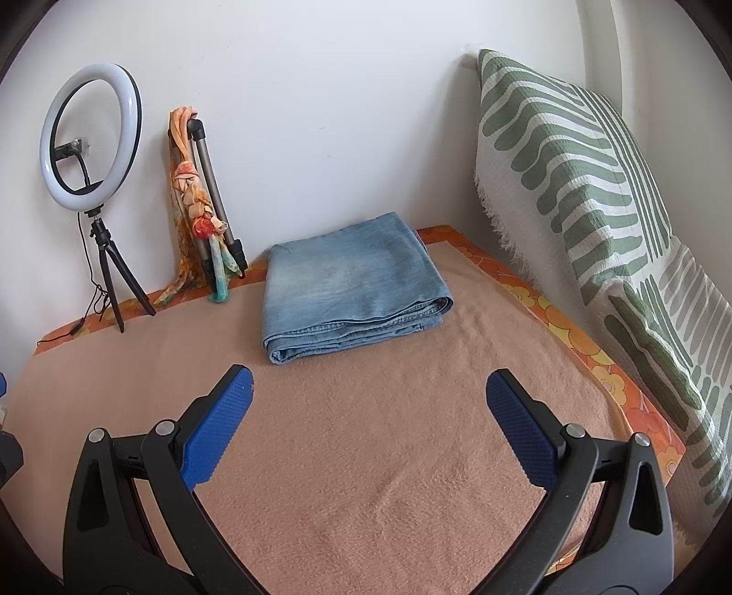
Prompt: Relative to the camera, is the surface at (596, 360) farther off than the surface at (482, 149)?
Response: no

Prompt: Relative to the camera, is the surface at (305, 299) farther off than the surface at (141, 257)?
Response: no

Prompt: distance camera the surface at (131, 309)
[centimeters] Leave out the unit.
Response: 42.9

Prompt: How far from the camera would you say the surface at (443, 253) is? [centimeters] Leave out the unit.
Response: 51.4

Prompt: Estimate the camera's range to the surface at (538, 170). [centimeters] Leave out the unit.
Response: 40.4

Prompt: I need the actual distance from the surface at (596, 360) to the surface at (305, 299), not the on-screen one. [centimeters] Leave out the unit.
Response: 40.9

